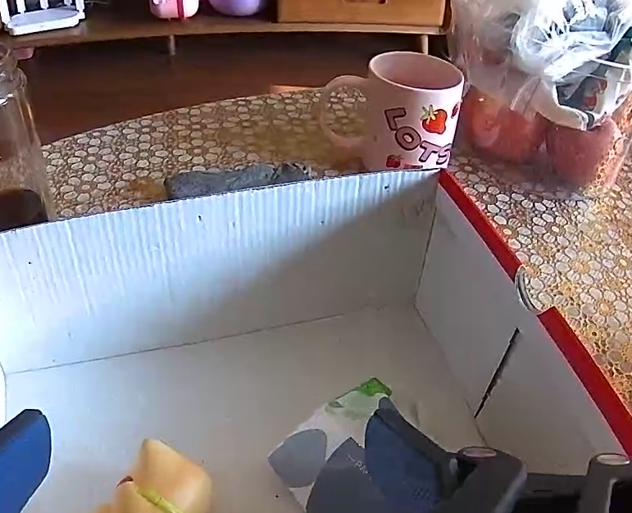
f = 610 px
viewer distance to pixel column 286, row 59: 176.3 centimeters
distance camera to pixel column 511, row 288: 29.0 centimeters
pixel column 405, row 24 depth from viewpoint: 167.9 centimeters
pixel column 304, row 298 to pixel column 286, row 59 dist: 152.0 centimeters
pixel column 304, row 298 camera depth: 37.1 centimeters
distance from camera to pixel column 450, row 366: 36.6 centimeters
